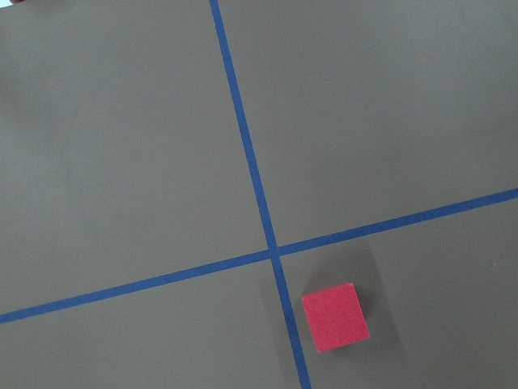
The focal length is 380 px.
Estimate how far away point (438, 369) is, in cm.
37.2
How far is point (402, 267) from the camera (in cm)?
39.2
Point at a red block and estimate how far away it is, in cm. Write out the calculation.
Pixel: (333, 309)
Edge pixels: (327, 289), (343, 344)
Span in pixels = sqrt((343 - 327)^2 + (344 - 289)^2) = 57 px
Real span: about 5.0 cm
Depth = focal length * real span / span in pixels = 380 * 5.0 / 57 = 33.3 cm
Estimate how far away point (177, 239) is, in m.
0.420
